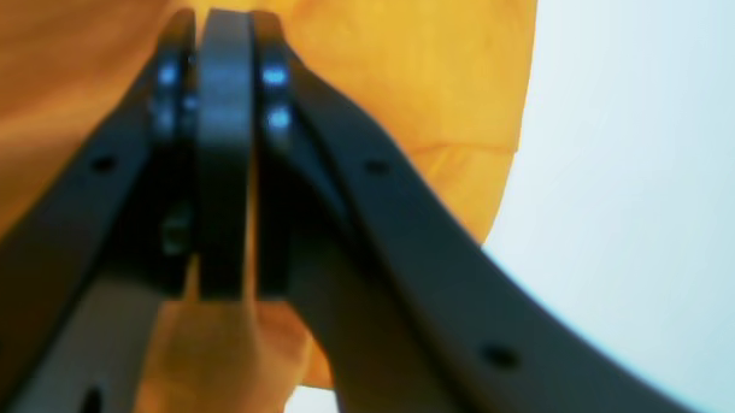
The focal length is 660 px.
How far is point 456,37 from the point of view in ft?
0.607

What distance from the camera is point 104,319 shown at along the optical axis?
0.071 m

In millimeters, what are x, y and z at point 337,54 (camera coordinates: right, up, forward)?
(-8, 40, 171)

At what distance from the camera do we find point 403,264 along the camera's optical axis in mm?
71

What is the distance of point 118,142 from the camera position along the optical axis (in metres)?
0.084

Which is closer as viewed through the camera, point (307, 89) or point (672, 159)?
point (307, 89)

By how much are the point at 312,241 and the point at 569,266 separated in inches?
5.84

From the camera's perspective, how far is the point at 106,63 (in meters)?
0.155

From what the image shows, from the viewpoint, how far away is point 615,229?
22.5cm

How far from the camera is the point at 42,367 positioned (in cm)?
5.4

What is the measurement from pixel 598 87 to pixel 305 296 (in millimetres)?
149

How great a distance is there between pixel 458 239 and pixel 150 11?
0.375 ft

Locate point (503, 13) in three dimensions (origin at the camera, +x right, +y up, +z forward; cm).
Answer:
(3.7, 5.5, 19.2)

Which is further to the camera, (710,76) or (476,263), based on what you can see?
(710,76)

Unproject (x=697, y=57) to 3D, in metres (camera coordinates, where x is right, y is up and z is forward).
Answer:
(0.101, 0.048, 0.227)

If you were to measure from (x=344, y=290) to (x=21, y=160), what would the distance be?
10.5cm

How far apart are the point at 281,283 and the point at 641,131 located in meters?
0.158

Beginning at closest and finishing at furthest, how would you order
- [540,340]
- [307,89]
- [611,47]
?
[540,340]
[307,89]
[611,47]

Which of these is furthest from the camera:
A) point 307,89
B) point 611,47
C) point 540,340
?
point 611,47

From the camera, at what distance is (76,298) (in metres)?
0.062

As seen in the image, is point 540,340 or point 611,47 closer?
point 540,340

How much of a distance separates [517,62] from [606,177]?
1.99 inches

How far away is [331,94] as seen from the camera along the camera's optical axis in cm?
9.8
